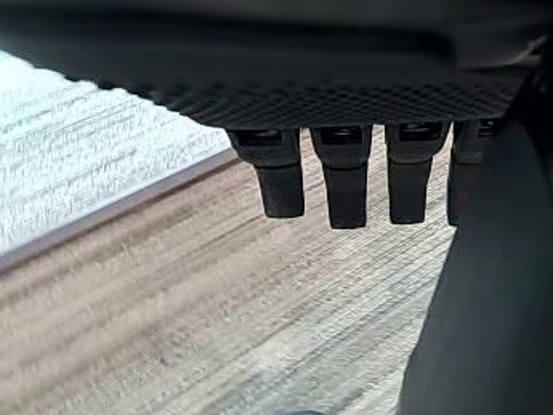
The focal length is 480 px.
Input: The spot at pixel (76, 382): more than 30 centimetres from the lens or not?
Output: Yes
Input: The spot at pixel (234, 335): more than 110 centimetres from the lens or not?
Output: No
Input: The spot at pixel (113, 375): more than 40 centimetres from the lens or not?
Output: Yes
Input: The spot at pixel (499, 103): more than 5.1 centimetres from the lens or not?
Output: Yes
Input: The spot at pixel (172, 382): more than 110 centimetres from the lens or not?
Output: No
